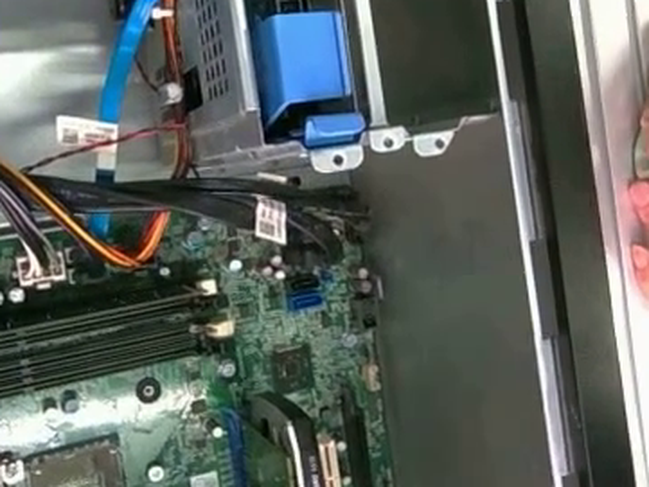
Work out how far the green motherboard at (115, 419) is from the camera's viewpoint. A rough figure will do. That's 33 centimeters.
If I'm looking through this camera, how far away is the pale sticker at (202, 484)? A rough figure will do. Somewhere near 35 centimeters.
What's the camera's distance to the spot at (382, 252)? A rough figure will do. Its depth is about 36 centimeters.
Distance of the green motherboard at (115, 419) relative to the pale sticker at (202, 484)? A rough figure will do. Somewhere around 5 centimeters.
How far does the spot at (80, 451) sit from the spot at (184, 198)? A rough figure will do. Straight line: 13 centimeters.
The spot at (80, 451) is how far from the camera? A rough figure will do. 32 centimeters.
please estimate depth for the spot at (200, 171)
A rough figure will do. Depth: 30 centimeters.
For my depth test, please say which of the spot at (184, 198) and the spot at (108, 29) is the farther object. The spot at (108, 29) is farther.
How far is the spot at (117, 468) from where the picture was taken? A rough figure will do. 33 centimeters, roughly.
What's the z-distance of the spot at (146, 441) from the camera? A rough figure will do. Estimated at 34 centimeters.
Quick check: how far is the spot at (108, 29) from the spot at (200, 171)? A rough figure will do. Roughly 10 centimeters.
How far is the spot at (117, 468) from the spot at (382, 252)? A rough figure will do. It's about 16 centimeters.
